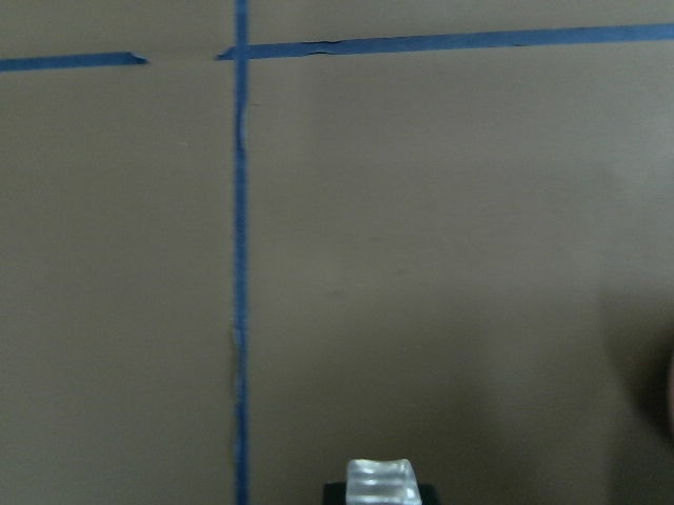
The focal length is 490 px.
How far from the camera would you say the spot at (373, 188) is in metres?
0.335 m

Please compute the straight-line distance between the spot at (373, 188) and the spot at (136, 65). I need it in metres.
0.203 m

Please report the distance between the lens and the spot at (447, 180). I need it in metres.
0.326 m

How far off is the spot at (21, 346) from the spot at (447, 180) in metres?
0.355 m

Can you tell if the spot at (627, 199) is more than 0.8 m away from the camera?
nope

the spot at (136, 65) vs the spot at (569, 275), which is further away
the spot at (136, 65)

